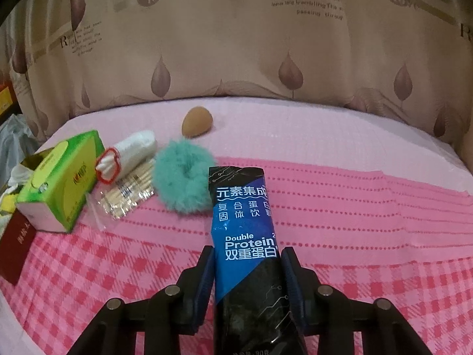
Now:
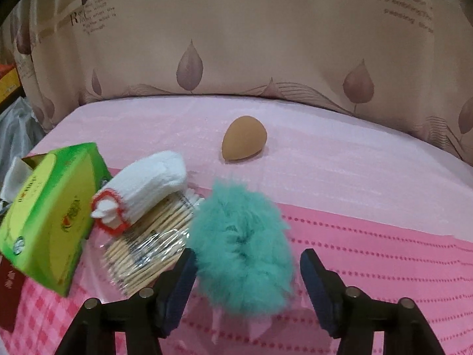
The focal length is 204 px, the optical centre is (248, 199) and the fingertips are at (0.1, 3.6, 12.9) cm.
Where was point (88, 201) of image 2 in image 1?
[92, 165]
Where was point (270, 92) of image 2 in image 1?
[222, 91]
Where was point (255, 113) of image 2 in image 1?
[207, 106]
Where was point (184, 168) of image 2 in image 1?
[154, 137]
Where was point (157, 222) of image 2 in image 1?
[138, 172]
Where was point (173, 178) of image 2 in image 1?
[147, 141]
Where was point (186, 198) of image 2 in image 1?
[156, 157]
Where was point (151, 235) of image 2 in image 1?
[134, 180]
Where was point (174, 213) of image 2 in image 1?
[149, 165]
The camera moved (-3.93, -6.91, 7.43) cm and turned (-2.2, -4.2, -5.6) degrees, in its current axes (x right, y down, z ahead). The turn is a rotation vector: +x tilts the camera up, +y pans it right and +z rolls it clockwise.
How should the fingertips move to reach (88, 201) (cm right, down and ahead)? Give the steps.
Same point in image 1: (92, 165)
Lens distortion: too large to triangulate
Depth by eye ≈ 14.4 cm
Right of the camera ≈ -14.6 cm
Down from the camera ≈ 0.2 cm
Offset = (right, down, depth) - fingertips = (-14.6, 0.2, 14.4) - (0.1, 3.6, 12.9) = (-14.7, -3.4, 1.5) cm
Between the fingers? no
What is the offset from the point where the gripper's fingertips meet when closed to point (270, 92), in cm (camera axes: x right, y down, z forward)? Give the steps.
Same point in image 1: (222, 91)
Lens distortion: too large to triangulate
Depth by eye ≈ 29.4 cm
Right of the camera ≈ 3.6 cm
Down from the camera ≈ -17.2 cm
Offset = (right, down, depth) - fingertips = (3.6, -17.2, 29.4) - (0.1, 3.6, 12.9) = (3.5, -20.8, 16.5) cm
Between the fingers? no
